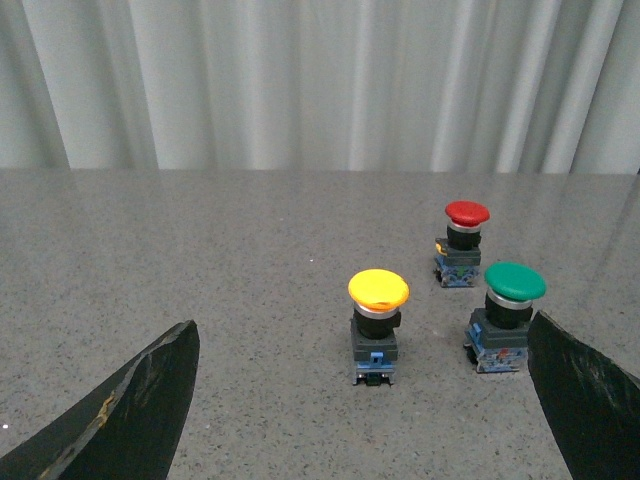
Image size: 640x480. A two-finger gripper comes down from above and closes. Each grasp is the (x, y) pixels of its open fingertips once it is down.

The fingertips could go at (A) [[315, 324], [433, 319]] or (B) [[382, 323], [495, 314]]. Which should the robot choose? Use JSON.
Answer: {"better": "A", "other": "finger_hits_object"}

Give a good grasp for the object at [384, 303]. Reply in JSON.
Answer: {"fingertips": [[330, 316], [420, 327]]}

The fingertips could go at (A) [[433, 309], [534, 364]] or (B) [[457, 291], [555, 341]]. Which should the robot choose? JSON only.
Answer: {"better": "B", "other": "misses"}

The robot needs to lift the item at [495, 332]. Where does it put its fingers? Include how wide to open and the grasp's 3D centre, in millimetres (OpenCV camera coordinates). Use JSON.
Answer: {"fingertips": [[466, 311], [542, 309]], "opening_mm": 56, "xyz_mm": [132, 46, 283]}

